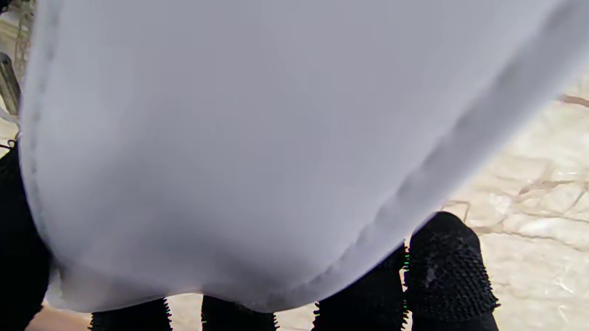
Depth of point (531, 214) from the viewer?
203 mm

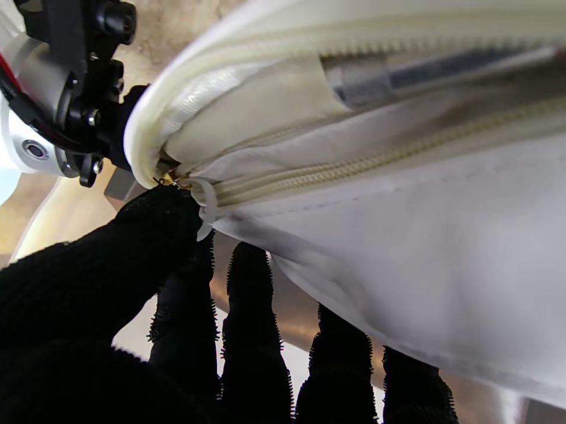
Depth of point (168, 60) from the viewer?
298 mm

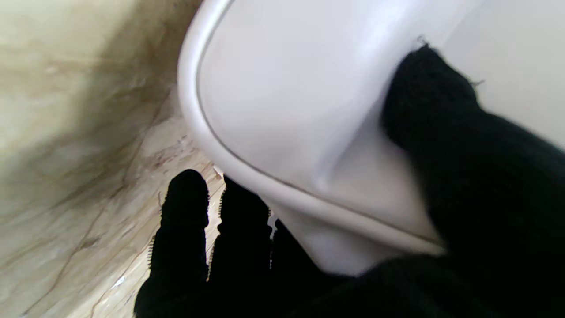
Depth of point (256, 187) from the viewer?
63 mm

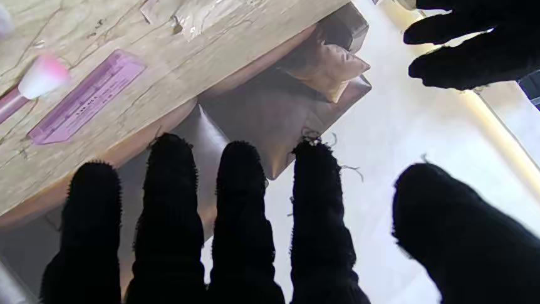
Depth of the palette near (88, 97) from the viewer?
283 mm

